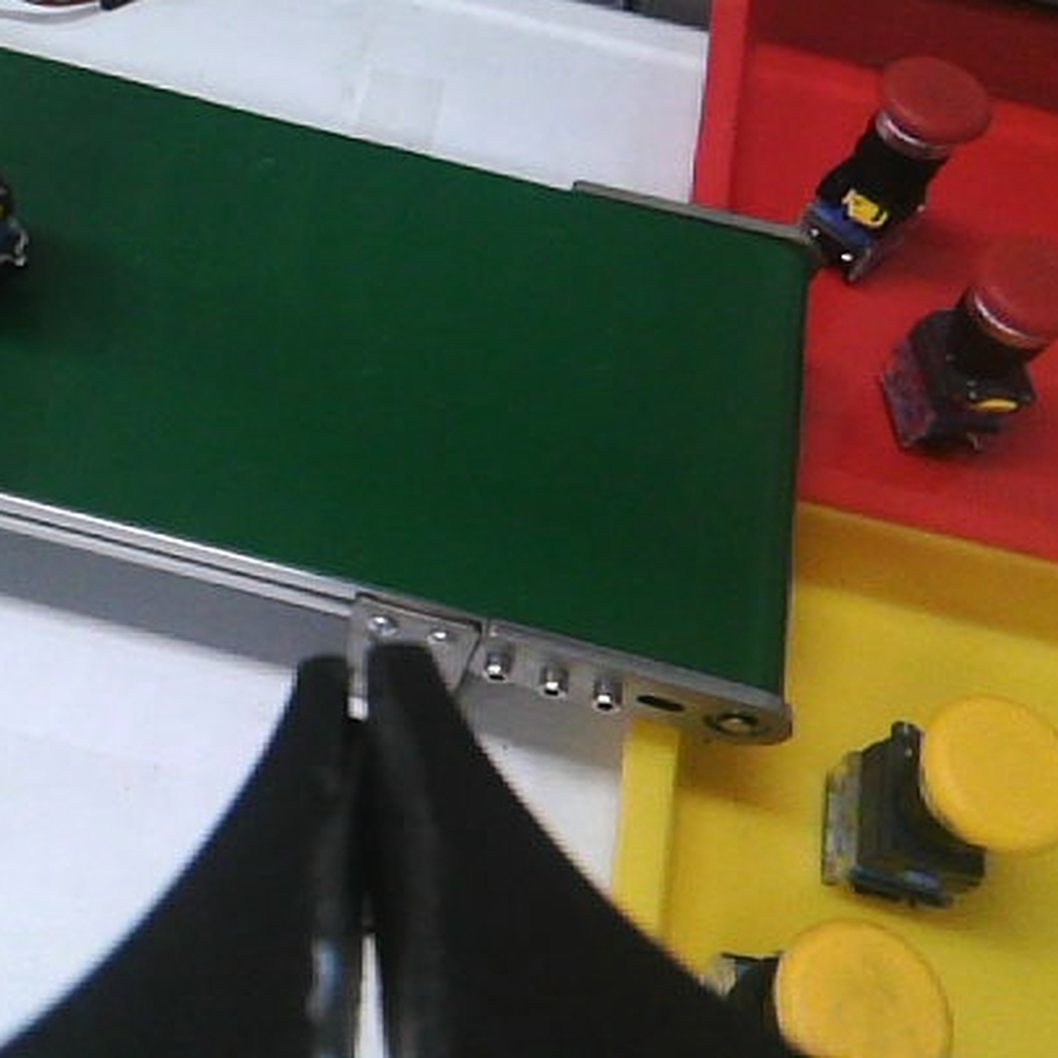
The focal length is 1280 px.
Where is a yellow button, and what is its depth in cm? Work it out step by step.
Location: (996, 770)
Endpoints: (1000, 699), (1000, 850)
Span in pixels = 850 - 699 = 151 px
True span ~ 3.5 cm
Depth = focal length * true span / span in pixels = 1280 * 3.5 / 151 = 29.7 cm
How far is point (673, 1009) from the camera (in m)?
0.063
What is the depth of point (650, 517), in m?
0.344
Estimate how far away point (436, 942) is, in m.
0.070
